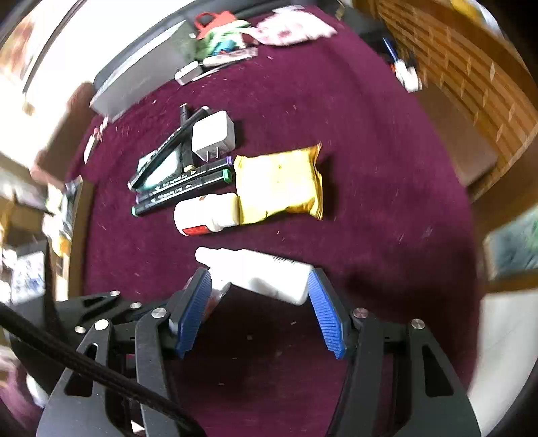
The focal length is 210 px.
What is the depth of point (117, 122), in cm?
40.5
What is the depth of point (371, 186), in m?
0.159
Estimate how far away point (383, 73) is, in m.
0.183
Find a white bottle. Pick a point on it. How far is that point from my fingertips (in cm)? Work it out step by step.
Where the fingertips would meet: at (260, 279), depth ≈ 12.9 cm
White bottle: at (279, 278), depth ≈ 13.7 cm
Ahead = object depth - fingertip depth = 13.7 - 12.9 = 0.8 cm
Right of the fingertips ≈ 1.2 cm
Down from the fingertips ≈ 0.1 cm
Total distance = sqrt(ahead^2 + right^2 + down^2) = sqrt(0.8^2 + 1.2^2 + 0.1^2) = 1.4 cm
